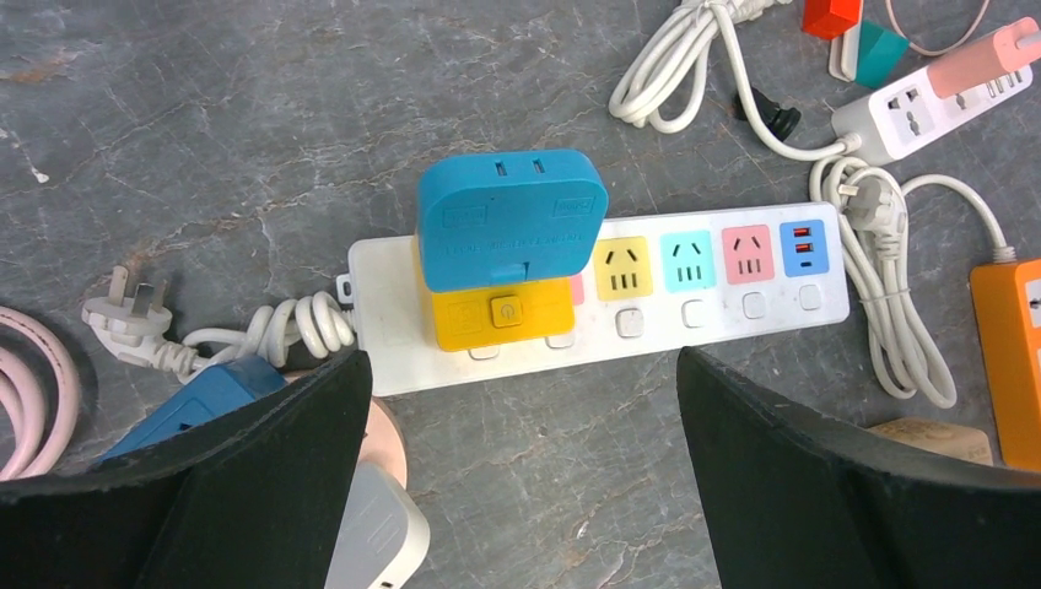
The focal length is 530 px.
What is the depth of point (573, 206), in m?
0.18
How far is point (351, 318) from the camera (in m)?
0.27
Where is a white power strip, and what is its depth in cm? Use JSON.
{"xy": [901, 117], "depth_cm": 35.7}
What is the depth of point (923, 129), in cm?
36.2
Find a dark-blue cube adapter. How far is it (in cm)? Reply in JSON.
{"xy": [511, 205], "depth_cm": 17.2}
